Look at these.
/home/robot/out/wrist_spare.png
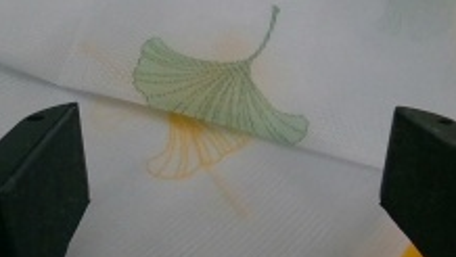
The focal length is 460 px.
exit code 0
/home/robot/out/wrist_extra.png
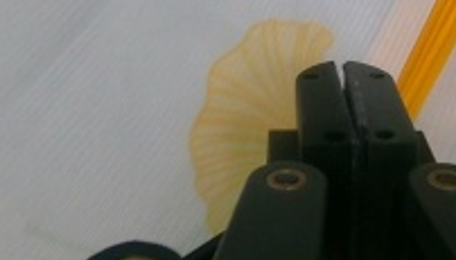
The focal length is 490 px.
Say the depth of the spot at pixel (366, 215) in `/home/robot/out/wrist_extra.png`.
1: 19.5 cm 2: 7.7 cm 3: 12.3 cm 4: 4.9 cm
2: 7.7 cm
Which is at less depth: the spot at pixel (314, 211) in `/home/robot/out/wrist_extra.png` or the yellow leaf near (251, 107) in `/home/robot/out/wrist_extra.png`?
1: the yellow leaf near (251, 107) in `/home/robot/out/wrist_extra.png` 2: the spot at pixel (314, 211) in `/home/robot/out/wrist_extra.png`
2: the spot at pixel (314, 211) in `/home/robot/out/wrist_extra.png`
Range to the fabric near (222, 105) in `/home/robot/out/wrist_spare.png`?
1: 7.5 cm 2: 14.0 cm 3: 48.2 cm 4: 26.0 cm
2: 14.0 cm
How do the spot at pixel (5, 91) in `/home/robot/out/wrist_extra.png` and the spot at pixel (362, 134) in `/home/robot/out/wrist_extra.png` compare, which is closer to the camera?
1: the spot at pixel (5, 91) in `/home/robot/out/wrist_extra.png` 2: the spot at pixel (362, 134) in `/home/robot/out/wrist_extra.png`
2: the spot at pixel (362, 134) in `/home/robot/out/wrist_extra.png`
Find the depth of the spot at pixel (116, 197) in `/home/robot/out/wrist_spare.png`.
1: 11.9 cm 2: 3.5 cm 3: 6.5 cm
1: 11.9 cm
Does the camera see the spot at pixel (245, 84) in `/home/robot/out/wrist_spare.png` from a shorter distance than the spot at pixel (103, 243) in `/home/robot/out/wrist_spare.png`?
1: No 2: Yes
1: No
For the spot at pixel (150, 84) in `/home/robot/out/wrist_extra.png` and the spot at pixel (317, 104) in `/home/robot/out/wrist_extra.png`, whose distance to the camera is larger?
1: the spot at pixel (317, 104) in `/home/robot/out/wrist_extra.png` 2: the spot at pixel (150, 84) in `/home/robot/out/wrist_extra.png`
2: the spot at pixel (150, 84) in `/home/robot/out/wrist_extra.png`
